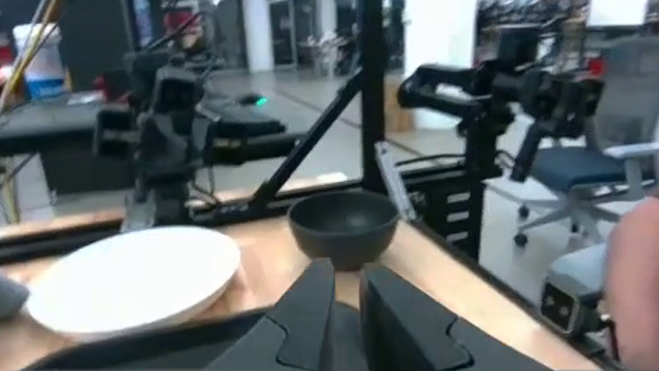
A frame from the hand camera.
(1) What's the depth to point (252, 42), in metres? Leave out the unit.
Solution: 4.804
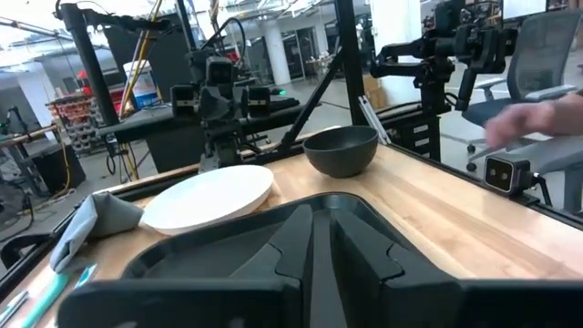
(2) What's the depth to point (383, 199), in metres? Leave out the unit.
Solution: 0.484
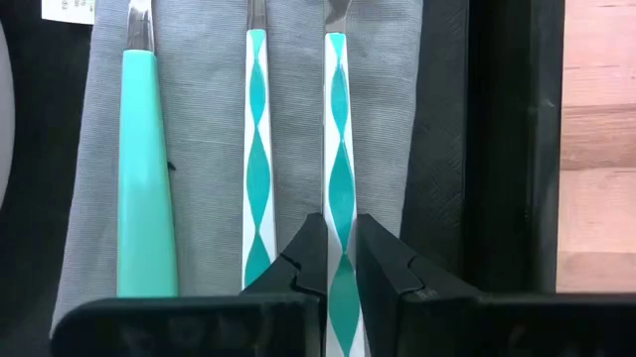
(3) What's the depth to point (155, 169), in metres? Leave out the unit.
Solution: 0.119
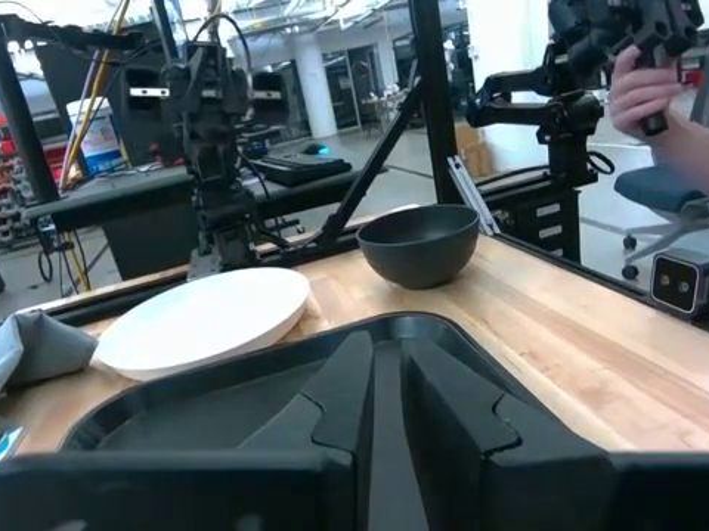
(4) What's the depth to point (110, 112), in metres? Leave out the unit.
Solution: 1.278
